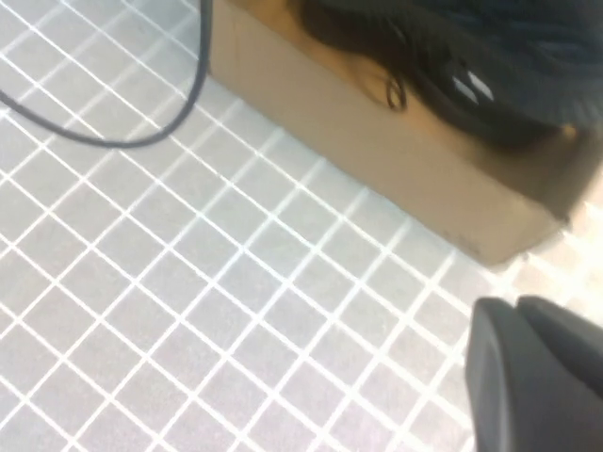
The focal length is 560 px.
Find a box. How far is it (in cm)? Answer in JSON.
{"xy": [497, 202], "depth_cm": 39.5}
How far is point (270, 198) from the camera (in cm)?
49.9
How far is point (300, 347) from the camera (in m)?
0.46
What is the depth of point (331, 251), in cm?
48.8
